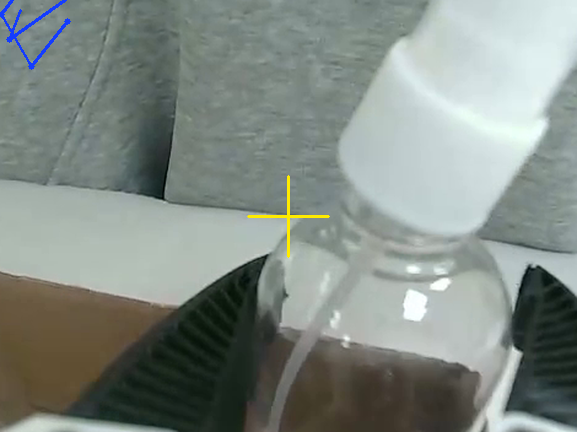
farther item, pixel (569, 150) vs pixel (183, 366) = pixel (569, 150)
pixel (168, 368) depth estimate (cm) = 9.5
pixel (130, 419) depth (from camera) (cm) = 8.4
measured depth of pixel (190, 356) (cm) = 9.9
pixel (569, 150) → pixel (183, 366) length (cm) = 16.8
